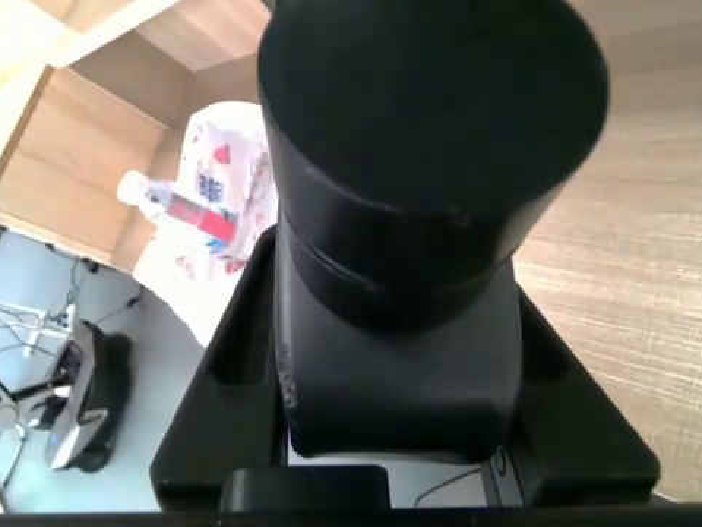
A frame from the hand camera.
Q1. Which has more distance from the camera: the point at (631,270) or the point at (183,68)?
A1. the point at (183,68)

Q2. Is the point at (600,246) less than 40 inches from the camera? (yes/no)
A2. yes

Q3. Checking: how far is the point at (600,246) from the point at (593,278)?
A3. 1.1 inches

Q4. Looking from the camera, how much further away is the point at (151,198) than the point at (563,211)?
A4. 5.5 inches

